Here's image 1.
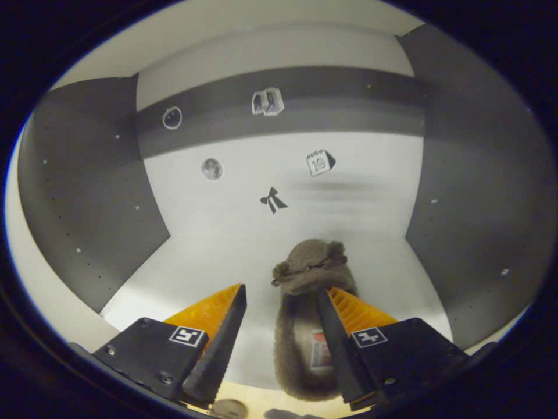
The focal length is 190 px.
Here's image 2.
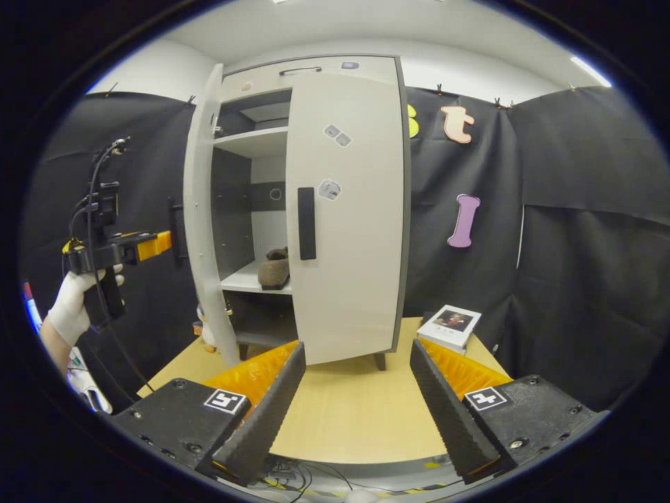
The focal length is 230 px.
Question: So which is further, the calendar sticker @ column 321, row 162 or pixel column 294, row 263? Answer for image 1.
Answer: The calendar sticker @ column 321, row 162 is further.

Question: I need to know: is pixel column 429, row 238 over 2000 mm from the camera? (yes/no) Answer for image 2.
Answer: no

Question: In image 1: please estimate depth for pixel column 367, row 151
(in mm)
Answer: Looks like 229 mm.

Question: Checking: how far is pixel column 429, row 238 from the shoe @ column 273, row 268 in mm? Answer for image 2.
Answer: About 785 mm apart.

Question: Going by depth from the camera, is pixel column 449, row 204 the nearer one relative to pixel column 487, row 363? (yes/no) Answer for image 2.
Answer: no

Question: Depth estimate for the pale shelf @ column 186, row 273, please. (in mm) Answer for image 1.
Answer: It's 265 mm away.

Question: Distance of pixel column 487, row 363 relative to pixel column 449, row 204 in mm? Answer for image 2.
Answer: About 826 mm, straight-line.

